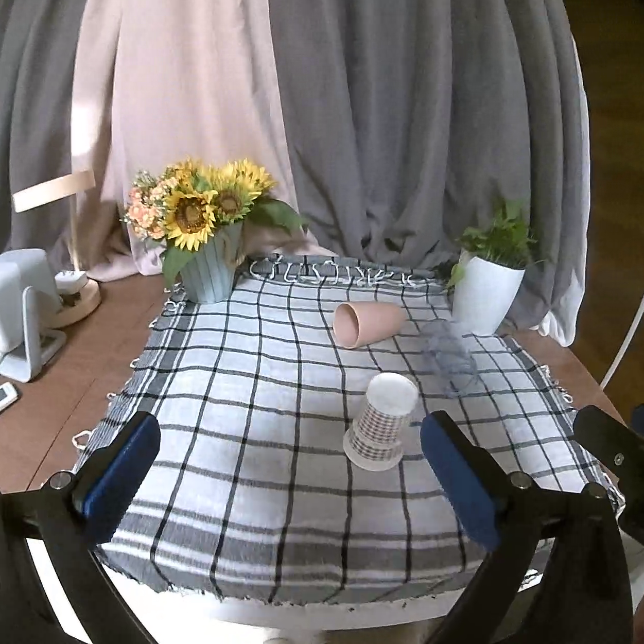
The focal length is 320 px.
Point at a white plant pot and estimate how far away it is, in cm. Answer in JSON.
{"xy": [490, 289], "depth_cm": 49.9}
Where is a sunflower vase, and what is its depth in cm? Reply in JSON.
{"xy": [208, 232], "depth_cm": 44.5}
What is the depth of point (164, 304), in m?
0.593
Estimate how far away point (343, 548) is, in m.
0.235
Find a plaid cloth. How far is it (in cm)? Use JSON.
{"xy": [243, 387], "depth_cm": 41.5}
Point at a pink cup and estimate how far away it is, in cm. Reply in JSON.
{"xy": [366, 323], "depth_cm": 47.2}
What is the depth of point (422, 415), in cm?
38.1
